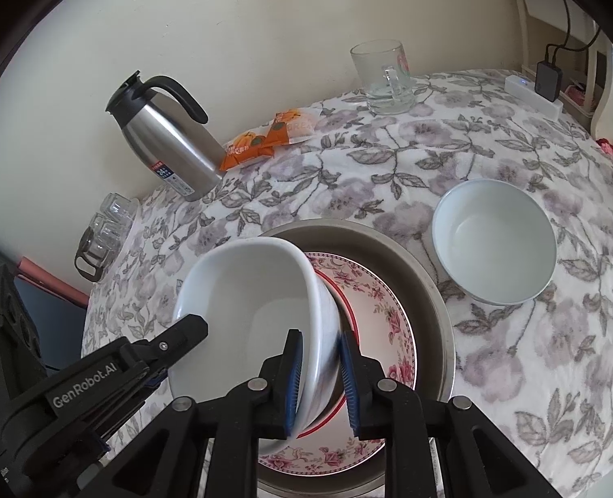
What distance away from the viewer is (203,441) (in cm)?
5.8

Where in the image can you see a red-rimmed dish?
(345, 306)

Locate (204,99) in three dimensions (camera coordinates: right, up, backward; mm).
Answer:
(-224, 332, -443)

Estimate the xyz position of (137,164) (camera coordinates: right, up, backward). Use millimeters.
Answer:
(-472, 245, -549)

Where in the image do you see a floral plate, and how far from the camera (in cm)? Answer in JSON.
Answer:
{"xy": [389, 322], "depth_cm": 16.8}

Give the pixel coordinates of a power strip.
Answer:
[531,92]

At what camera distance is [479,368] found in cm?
15.3

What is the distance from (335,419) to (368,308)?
0.09 metres

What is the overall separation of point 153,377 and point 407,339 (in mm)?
159

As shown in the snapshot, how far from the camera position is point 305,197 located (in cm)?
32.5

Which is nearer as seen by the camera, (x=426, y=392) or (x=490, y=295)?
(x=426, y=392)

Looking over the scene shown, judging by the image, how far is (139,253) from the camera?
0.48m

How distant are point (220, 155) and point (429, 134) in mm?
364

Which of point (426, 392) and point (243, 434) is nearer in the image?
point (243, 434)

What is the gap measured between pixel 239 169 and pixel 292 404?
428mm

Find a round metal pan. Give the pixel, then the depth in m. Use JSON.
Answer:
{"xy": [430, 294], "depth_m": 0.150}

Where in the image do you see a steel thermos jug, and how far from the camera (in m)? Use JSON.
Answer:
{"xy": [167, 148], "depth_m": 0.353}

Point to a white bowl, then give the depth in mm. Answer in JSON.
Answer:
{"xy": [247, 302], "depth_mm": 163}

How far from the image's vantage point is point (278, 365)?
0.09 m

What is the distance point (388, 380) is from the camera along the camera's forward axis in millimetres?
73

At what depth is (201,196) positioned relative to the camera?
446mm

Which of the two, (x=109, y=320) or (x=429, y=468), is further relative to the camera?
(x=109, y=320)

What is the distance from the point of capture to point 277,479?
126 millimetres
